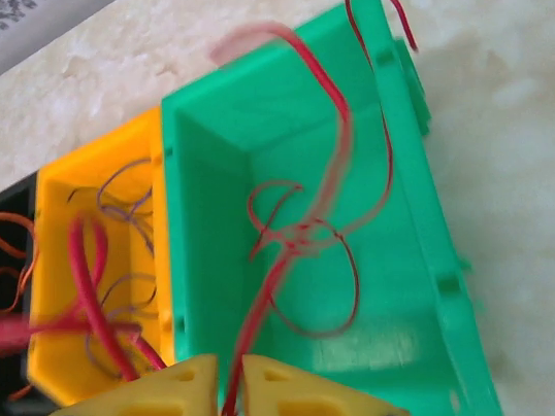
Pushing the yellow bin at (68, 176) rightward: does that bring it nearer the image centre? -> yes
Which half of the photo should I crop off to remove the part of the green bin at (414, 186), right or left? -> right
